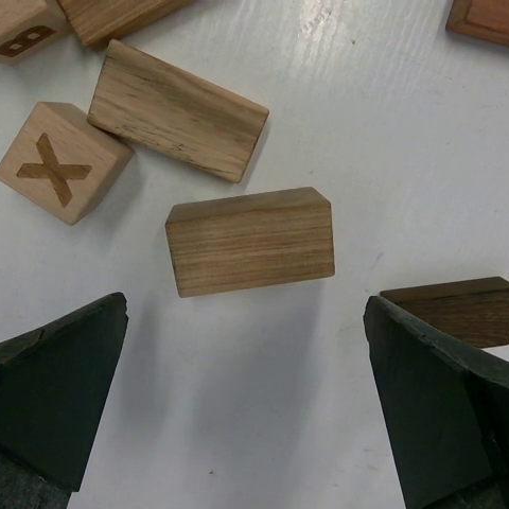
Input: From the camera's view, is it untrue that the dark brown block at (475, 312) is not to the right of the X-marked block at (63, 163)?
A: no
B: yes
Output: B: yes
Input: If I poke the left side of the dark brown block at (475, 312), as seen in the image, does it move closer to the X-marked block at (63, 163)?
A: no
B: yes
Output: A: no
